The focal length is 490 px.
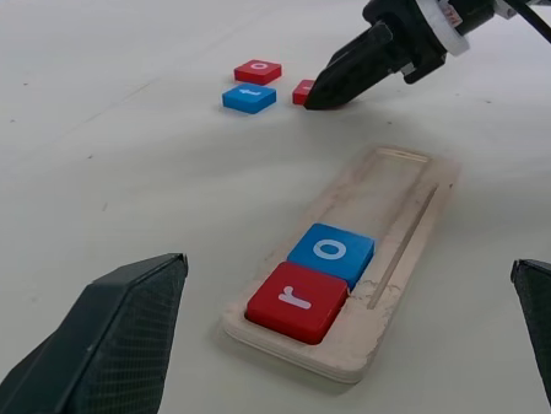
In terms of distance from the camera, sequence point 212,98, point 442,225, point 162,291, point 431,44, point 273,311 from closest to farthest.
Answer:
point 162,291 < point 273,311 < point 442,225 < point 431,44 < point 212,98

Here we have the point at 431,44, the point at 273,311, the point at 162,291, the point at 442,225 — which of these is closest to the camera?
the point at 162,291

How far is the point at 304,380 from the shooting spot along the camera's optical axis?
15.7cm

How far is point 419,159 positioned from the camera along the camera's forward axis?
0.882 ft

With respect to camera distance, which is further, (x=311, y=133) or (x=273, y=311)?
(x=311, y=133)

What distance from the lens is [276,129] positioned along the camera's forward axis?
32.6 cm

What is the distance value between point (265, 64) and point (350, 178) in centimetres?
18.9

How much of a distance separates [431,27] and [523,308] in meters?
0.23

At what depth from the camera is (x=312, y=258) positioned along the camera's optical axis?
0.626ft

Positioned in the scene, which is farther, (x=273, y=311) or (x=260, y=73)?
(x=260, y=73)

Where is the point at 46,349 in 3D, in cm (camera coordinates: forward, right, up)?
(6.4, -3.0, -1.9)

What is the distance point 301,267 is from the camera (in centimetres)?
18.6

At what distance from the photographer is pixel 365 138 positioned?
0.30 meters

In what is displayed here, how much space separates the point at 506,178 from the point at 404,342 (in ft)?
0.46

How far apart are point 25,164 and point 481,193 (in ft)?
0.85

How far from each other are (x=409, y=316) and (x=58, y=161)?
0.743 feet

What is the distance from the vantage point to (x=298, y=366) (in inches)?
6.36

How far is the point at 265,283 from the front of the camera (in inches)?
7.05

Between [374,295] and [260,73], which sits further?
[260,73]

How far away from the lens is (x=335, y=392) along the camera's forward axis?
0.499 feet

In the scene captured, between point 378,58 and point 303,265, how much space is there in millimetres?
179

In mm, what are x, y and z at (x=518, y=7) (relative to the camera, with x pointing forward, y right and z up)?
(253, 128, 106)

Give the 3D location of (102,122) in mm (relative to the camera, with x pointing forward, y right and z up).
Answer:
(349, -118, 58)
